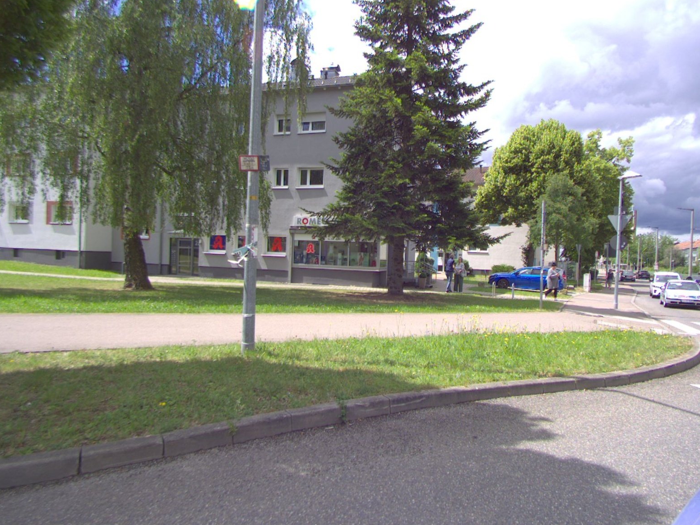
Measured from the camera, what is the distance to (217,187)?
14980 mm

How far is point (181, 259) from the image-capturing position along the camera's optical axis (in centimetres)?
2731

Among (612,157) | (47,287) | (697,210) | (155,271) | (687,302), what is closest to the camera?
(47,287)

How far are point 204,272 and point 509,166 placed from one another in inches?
1057

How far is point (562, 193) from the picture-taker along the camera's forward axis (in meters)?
33.2

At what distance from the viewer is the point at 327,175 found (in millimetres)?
22825

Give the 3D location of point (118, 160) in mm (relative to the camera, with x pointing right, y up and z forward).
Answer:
(-7013, 2983, 13718)

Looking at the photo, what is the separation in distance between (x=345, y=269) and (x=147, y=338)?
52.5 feet

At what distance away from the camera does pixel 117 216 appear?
13.7 m

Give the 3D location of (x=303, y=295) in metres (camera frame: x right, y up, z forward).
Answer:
(-1.65, -1.11, 16.05)

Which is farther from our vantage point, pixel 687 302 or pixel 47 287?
pixel 687 302

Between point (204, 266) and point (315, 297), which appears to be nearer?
point (315, 297)

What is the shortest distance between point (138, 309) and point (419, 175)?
10.5m

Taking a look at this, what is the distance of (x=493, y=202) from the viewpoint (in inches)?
1578

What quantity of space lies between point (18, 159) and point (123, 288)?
4765mm

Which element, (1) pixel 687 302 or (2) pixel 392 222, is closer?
(2) pixel 392 222

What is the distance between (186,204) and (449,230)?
11.0 metres

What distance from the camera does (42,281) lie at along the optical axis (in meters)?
17.0

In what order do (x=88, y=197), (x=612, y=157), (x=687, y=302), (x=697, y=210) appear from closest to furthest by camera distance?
(x=88, y=197) → (x=687, y=302) → (x=612, y=157) → (x=697, y=210)

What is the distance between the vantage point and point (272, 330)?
789 centimetres

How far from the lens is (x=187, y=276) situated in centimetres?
2385

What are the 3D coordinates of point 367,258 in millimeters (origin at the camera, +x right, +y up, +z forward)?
(875, 172, 22351)

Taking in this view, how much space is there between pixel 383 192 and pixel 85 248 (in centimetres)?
1952
